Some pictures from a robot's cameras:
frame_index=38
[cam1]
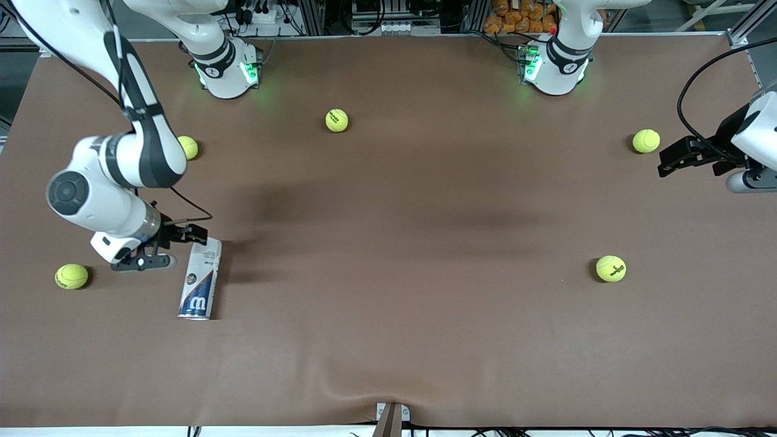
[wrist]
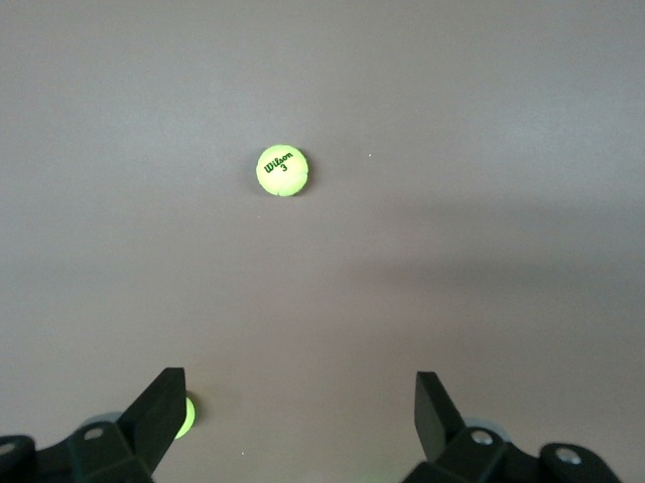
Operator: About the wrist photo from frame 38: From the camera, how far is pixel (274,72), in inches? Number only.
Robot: 21.0
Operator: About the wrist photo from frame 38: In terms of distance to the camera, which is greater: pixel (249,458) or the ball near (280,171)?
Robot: pixel (249,458)
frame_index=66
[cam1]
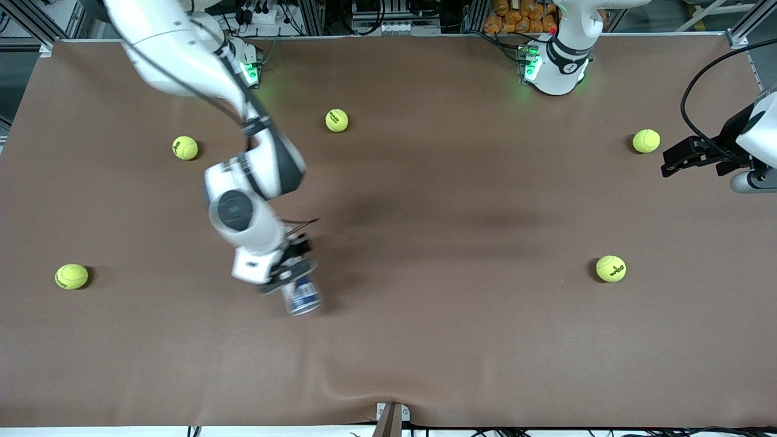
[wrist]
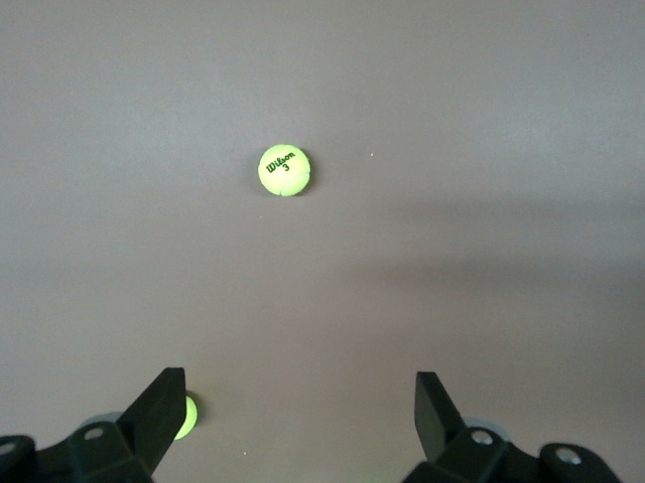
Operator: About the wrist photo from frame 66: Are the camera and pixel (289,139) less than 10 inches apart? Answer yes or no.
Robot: no
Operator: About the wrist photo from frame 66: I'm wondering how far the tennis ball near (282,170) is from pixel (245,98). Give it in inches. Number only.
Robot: 5.2
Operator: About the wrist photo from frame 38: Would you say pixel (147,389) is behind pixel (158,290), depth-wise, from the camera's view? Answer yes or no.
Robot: no
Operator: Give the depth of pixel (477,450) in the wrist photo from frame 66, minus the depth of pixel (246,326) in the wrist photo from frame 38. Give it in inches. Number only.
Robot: -20.0
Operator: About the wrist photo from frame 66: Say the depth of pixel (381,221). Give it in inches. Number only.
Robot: 22.4
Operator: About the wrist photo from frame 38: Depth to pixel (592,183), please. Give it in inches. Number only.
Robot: 21.8
